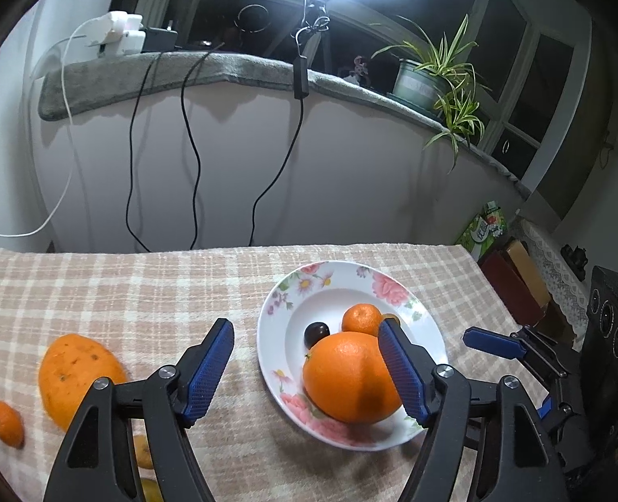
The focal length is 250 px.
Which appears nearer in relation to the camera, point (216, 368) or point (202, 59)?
point (216, 368)

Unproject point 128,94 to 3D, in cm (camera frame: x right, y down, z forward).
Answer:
(-24.7, -21.8, 22.0)

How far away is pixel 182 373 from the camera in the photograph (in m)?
0.071

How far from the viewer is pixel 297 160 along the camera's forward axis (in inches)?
16.20

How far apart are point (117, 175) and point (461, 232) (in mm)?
995

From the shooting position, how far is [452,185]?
58.9cm

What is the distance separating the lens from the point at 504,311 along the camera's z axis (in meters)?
0.337

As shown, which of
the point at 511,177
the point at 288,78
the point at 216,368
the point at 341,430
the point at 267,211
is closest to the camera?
the point at 216,368

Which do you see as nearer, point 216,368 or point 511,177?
point 216,368

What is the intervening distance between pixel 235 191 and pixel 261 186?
4.6 cm

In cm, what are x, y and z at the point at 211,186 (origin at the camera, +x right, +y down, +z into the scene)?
(-16.5, -11.1, 39.0)

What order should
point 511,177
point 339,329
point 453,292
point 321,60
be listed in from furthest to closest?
point 321,60, point 511,177, point 453,292, point 339,329

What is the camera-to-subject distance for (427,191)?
0.576 metres

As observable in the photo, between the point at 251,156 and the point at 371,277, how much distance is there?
0.894ft

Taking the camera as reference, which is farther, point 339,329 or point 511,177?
point 511,177

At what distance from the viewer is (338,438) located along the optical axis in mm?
126

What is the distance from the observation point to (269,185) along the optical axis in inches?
16.90

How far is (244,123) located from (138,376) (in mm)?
350

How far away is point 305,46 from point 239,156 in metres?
0.871

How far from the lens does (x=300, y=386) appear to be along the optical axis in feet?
0.522

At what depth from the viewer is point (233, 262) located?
0.251 metres

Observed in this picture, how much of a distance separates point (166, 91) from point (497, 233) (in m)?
0.940

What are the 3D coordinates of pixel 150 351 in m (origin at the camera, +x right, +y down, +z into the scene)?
(-0.126, 0.079, 0.156)
